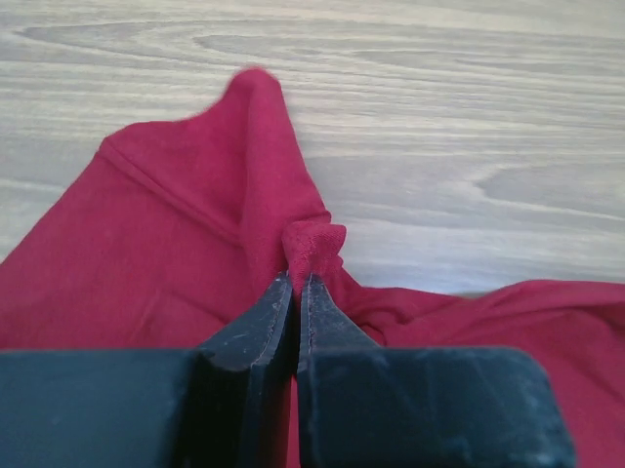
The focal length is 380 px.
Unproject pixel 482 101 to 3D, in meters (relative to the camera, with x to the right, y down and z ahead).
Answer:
(0.119, -0.097, 0.268)

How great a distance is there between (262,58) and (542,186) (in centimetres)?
21.1

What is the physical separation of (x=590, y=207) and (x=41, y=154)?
359 mm

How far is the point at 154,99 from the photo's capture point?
0.833 feet

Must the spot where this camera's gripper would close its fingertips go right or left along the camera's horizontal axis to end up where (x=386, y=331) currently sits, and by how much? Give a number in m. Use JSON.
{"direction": "right", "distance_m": 0.044}

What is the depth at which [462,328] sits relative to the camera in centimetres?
20.1

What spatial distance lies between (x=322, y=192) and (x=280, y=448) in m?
0.172

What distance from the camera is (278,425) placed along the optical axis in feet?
0.291

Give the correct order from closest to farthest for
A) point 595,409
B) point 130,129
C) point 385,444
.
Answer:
point 385,444 < point 595,409 < point 130,129

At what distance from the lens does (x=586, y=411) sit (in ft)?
0.641

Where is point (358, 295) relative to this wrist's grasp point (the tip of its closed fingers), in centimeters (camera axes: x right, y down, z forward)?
(3.1, 1.6, 6.8)

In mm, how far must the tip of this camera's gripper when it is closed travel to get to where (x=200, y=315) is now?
86

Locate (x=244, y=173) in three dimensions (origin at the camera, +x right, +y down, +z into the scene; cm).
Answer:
(-4.1, -3.9, 22.3)

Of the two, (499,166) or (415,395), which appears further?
(499,166)

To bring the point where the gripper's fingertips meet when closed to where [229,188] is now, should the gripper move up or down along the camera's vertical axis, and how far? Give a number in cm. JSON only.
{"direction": "up", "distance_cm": 4.6}

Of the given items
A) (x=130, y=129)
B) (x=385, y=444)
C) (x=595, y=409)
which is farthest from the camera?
(x=130, y=129)

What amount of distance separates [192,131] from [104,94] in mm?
75

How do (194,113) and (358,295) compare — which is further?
(194,113)

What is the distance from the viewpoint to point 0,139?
0.241 m

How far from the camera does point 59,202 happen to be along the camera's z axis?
0.751 ft

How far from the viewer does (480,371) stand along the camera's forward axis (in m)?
0.033

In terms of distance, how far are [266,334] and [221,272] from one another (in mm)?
131

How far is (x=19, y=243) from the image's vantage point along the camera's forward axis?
22.5 centimetres

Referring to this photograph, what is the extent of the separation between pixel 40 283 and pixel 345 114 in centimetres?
21.0

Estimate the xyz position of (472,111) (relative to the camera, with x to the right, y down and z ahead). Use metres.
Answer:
(0.110, -0.090, 0.266)

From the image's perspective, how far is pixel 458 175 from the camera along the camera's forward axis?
25.3 centimetres

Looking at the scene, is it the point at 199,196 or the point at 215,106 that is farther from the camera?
the point at 215,106
